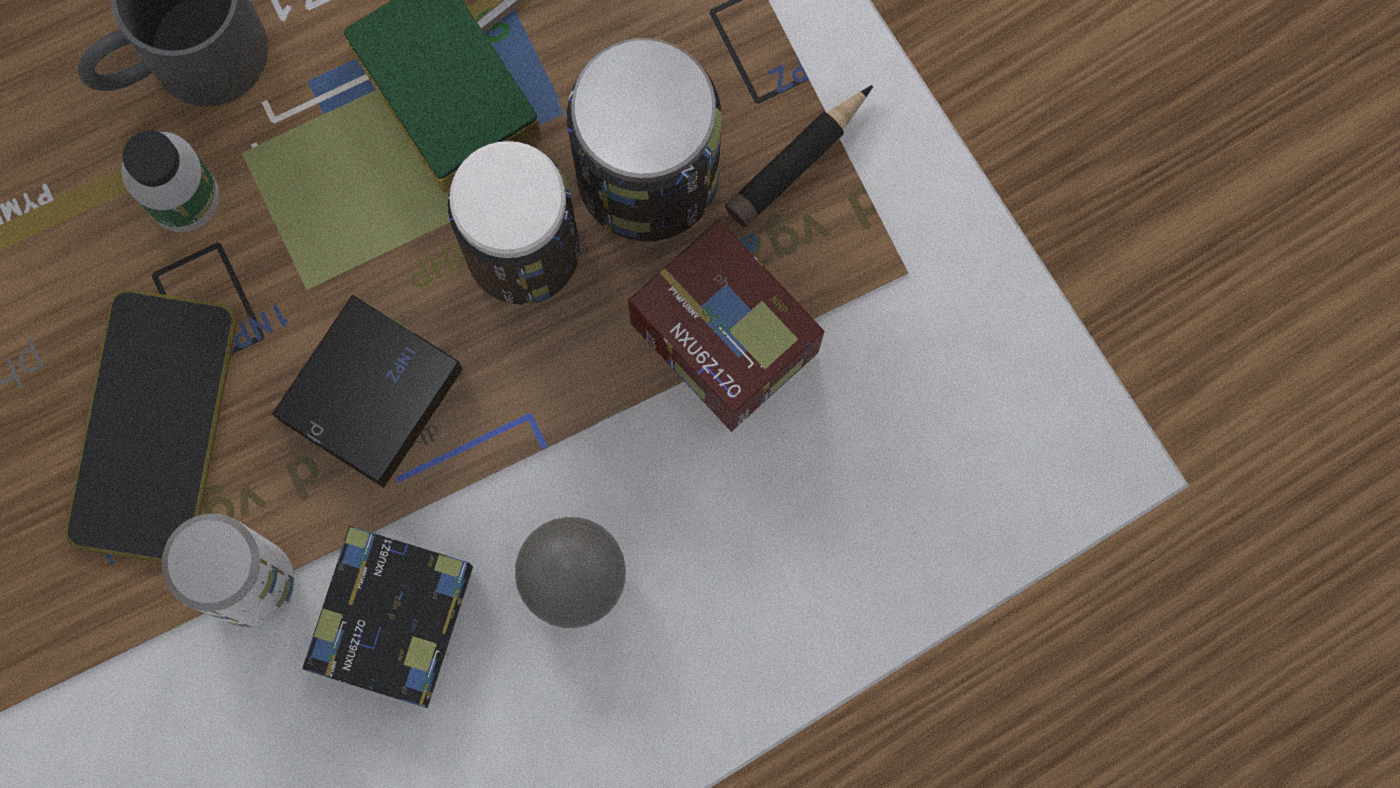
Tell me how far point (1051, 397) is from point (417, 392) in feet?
1.24

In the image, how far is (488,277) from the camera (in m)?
1.48

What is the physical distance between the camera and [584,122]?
141.1cm

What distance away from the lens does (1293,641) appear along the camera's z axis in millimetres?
2323

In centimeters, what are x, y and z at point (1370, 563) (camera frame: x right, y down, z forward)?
(60.8, 15.4, 233.4)

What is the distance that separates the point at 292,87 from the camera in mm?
1572

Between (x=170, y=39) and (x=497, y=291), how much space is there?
0.861 feet

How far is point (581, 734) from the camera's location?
1513 mm

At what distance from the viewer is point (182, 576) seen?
54.73 inches

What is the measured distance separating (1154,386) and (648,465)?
0.94 m

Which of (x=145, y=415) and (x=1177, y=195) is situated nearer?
(x=145, y=415)

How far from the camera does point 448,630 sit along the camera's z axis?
1.50m

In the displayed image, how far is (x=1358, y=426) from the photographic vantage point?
2.35 metres

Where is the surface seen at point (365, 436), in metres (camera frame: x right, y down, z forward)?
(-0.196, 0.025, 1.510)

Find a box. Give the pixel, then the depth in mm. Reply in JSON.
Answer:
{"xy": [368, 390], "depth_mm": 1514}

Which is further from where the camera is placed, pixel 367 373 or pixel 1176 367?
pixel 1176 367

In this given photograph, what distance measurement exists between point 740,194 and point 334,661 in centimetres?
36.6
